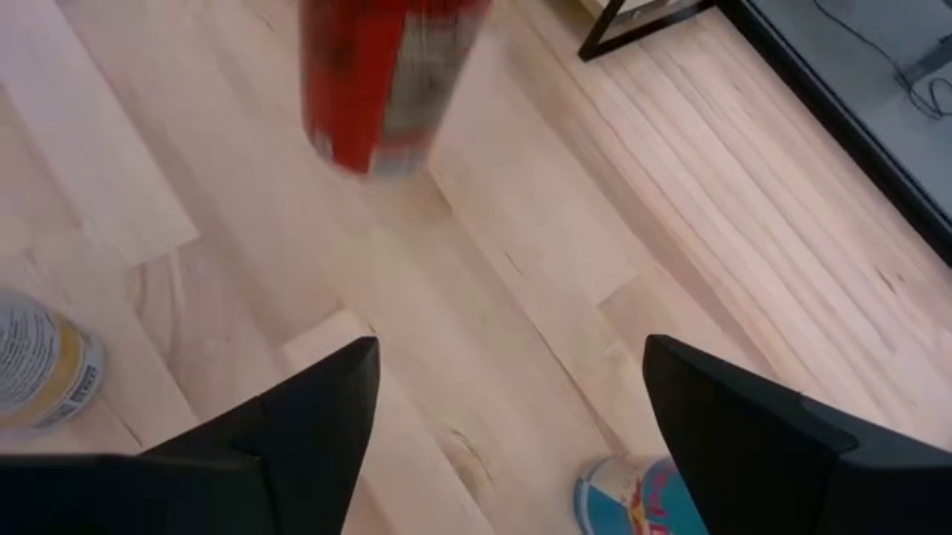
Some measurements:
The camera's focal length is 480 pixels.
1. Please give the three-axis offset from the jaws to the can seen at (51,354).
I'd say 0.175 m left, 0.041 m down and 0.067 m forward.
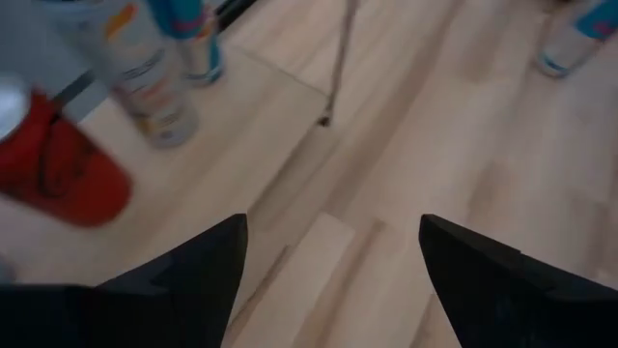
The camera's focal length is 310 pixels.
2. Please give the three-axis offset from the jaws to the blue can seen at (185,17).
I'd say 0.115 m left, 0.091 m up and 0.191 m forward.
